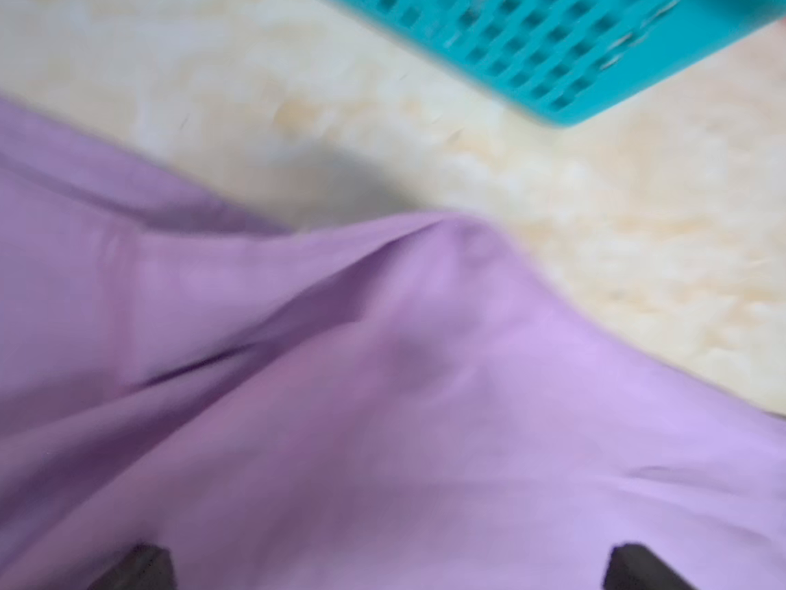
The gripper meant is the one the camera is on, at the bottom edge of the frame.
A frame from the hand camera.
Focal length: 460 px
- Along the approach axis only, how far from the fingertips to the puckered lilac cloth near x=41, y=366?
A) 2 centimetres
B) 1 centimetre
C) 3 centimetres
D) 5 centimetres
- D
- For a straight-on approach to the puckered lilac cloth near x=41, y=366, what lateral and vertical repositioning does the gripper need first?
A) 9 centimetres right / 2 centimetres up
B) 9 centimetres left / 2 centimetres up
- B
